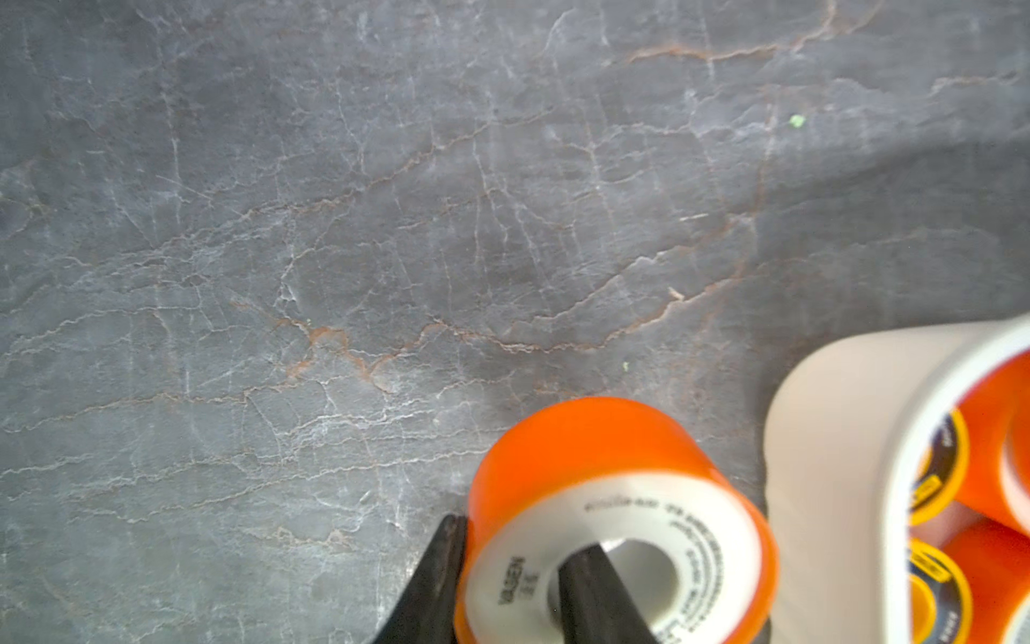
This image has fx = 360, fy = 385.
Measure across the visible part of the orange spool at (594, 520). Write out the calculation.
Actual size ≈ 6.4 cm
Edge pixels: (468, 520), (764, 520)
Apparent size = 764 - 468 = 296 px
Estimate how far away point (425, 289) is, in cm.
15.1
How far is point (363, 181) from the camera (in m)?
0.149
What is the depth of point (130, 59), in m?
0.147
